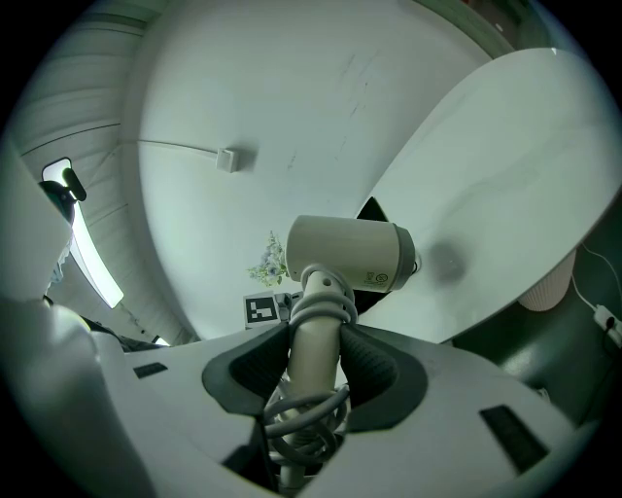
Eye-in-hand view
Of pixel <317, 337> and pixel <235, 320>, the shallower in depth is pixel <317, 337>.
Of pixel <229, 240> and pixel <422, 141>, the shallower in depth is pixel <422, 141>.
Of pixel <232, 222> and pixel <444, 202>, the shallower in depth is pixel <444, 202>.
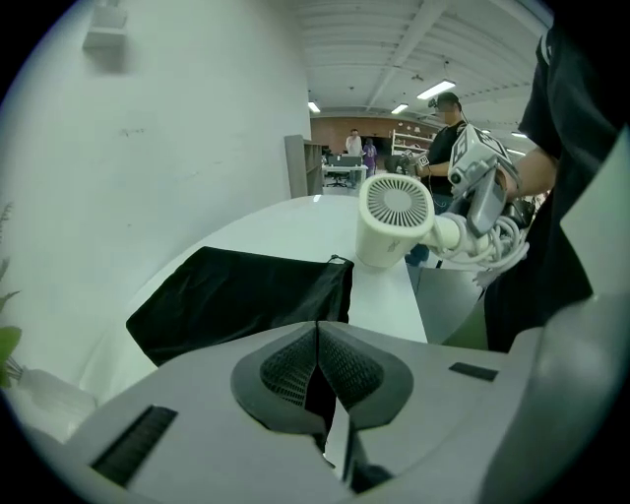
Of pixel <231, 330> and the black cloth bag at <236, 294>, the shallower in depth is pixel <231, 330>.
Of pixel <359, 292> and pixel <215, 173>, the shallower in depth is pixel <359, 292>.
Of pixel <258, 164> and pixel <343, 348>, the shallower in depth is pixel <343, 348>.
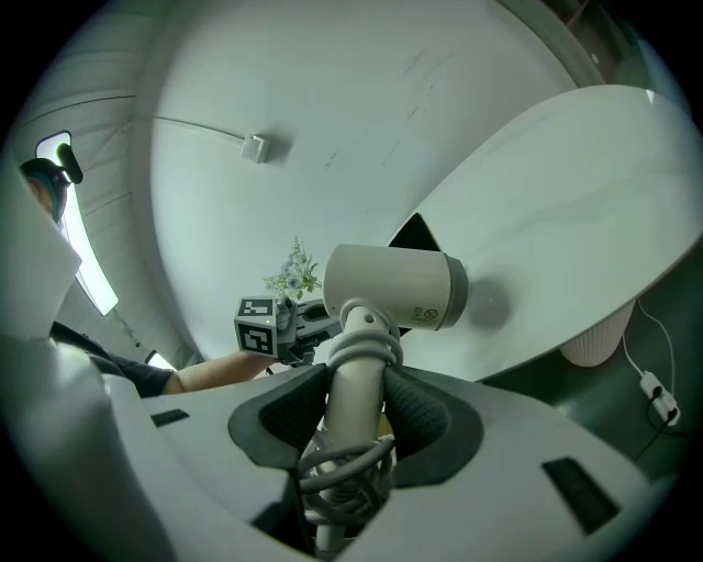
Of the hair dryer at <390, 288> and pixel <339, 377>, the shallower in depth is pixel <339, 377>.
Of pixel <378, 295> and pixel <432, 139>, the shallower in depth is pixel <378, 295>.
Of pixel <226, 298> and pixel <347, 217>, the shallower in depth is pixel <347, 217>.
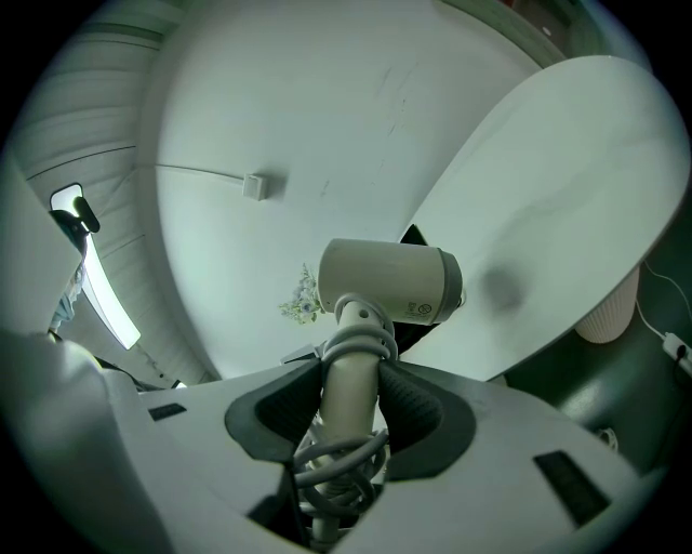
Of the hair dryer at <388, 282> and pixel <368, 142>, the shallower in depth is the hair dryer at <388, 282>.
Of pixel <372, 386> and pixel <223, 360>, the shallower in depth is pixel <372, 386>.
Of pixel <314, 294> and pixel <227, 245>, the shallower in depth is pixel <314, 294>.
